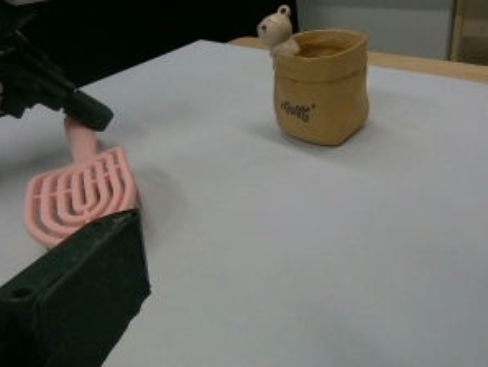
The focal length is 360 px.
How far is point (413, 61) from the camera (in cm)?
47.7
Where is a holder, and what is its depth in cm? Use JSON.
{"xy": [321, 84], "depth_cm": 27.2}
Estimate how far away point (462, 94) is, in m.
0.347
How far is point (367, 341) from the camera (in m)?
0.168
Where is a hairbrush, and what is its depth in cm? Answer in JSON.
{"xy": [81, 193], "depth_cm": 26.1}
